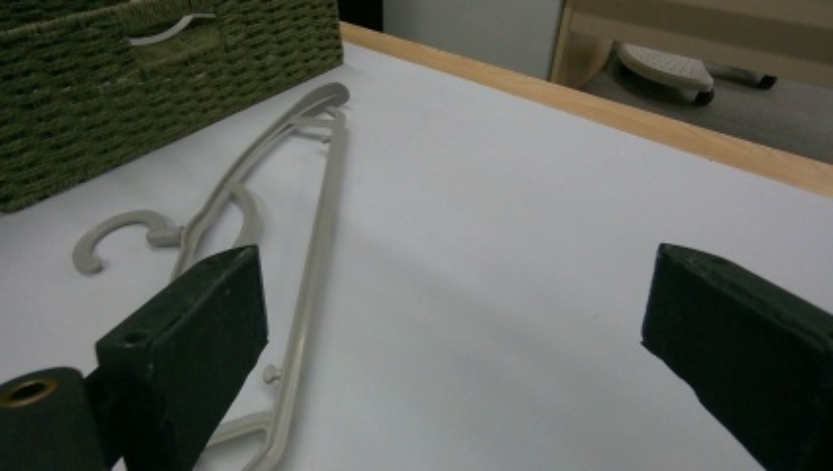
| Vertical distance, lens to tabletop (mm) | 224 |
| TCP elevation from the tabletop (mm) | 140 |
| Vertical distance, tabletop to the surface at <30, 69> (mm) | 94 |
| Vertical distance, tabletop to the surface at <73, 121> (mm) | 51 |
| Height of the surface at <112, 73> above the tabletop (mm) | 76 |
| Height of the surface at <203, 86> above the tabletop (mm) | 39 |
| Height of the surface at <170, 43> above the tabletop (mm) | 83 |
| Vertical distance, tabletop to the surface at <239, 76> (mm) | 35 |
